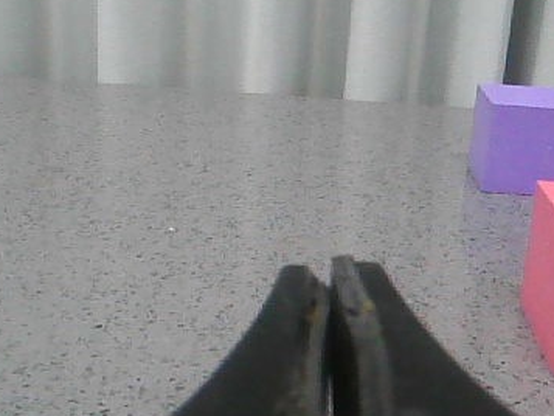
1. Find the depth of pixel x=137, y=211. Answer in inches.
Looks like 16.9 in.
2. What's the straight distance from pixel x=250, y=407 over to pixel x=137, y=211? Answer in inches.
About 14.2 in.
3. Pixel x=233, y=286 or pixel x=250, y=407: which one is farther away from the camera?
Pixel x=233, y=286, by depth.
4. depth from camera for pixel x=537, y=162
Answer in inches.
Approximately 18.6 in.
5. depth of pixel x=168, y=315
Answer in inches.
Approximately 13.0 in.
